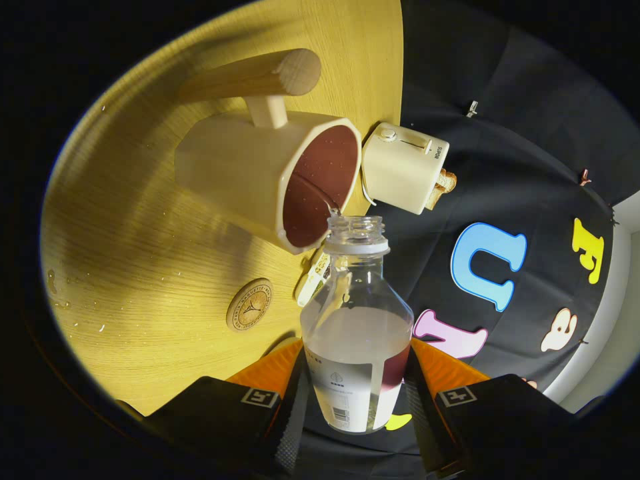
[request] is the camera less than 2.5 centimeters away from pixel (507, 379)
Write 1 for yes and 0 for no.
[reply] 0
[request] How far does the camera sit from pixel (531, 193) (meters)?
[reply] 0.593
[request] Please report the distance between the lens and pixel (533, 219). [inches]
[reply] 22.4
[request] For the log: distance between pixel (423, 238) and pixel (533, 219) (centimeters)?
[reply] 52.8
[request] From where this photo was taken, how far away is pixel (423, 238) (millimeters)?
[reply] 672
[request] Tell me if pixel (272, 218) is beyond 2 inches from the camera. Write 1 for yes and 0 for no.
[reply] 1
